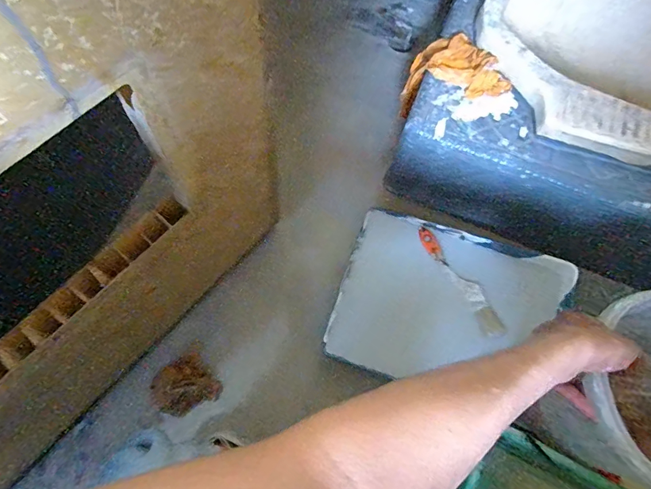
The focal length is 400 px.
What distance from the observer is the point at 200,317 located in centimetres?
67.9

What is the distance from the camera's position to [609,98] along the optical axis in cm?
59.9

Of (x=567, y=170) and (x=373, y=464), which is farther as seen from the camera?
(x=567, y=170)

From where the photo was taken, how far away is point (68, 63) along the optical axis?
22.3cm

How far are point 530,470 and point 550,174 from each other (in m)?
0.43

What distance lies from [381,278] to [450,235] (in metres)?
0.14

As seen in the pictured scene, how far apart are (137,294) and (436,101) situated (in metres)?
0.52

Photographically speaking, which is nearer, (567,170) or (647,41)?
(567,170)

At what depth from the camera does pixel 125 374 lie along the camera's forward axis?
24.73 inches

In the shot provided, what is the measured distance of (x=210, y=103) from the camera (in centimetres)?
35.2

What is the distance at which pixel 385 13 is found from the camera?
38.54 inches

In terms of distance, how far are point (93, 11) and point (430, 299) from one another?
0.62 meters

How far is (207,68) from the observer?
31.8 centimetres

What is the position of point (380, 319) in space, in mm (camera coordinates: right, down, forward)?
(95, 131, 702)

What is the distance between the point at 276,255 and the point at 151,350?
0.854 ft

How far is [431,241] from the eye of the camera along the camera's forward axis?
28.11 inches

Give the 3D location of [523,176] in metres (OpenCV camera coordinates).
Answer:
(0.306, -0.106, 0.630)

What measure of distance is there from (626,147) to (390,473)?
59.7 cm

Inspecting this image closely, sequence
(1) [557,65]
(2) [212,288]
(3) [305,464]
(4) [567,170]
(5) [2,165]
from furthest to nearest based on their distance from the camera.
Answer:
1. (1) [557,65]
2. (2) [212,288]
3. (4) [567,170]
4. (5) [2,165]
5. (3) [305,464]

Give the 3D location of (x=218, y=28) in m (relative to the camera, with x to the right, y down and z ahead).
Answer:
(-0.081, -0.163, 0.300)

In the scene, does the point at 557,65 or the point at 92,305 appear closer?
the point at 92,305

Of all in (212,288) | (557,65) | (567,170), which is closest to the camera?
(567,170)

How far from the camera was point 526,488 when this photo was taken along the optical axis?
23.51 inches
